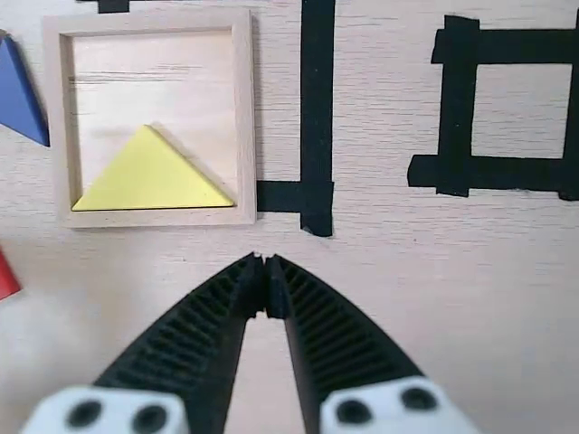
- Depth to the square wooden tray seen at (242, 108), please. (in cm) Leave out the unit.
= 23.5
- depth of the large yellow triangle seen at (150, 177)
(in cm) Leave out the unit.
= 23.9
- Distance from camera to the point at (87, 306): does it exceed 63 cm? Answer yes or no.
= No.
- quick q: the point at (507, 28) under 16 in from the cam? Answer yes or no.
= Yes.
